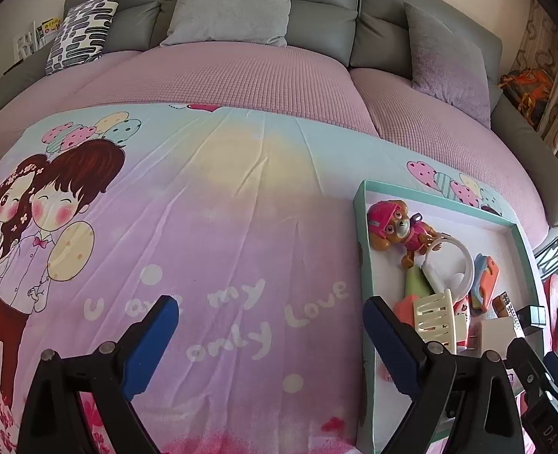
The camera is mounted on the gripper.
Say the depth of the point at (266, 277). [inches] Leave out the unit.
7.1
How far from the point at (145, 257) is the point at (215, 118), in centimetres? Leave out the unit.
20.9
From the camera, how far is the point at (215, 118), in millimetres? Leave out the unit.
289
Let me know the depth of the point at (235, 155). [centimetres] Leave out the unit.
24.9
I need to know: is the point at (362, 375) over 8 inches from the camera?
no
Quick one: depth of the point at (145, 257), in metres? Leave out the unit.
0.173
